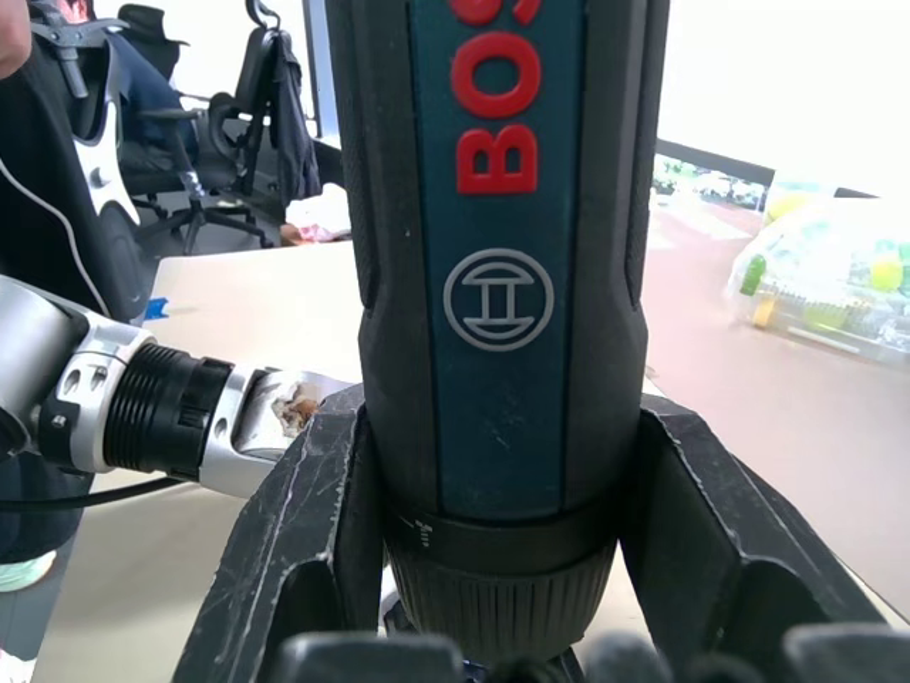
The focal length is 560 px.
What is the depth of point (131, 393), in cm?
24.1
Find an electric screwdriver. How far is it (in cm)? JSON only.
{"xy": [498, 120], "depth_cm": 5.6}
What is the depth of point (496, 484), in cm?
6.8
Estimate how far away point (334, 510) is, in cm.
6.0
